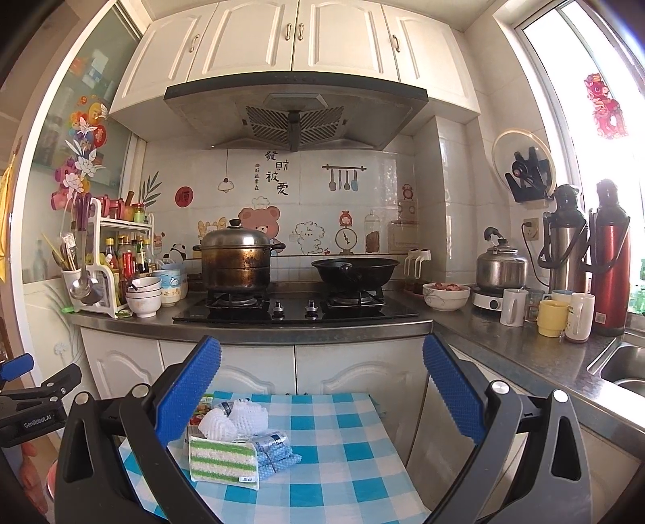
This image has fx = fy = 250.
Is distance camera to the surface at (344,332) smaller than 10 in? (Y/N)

N

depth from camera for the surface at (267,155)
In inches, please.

roughly 42.6 in

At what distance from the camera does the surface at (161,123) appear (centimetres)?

roughly 84.4 cm

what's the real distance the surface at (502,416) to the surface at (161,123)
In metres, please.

roughly 1.358 m

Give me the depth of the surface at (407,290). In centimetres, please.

roughly 109.1 cm

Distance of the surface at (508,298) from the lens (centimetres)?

roughly 53.6 cm

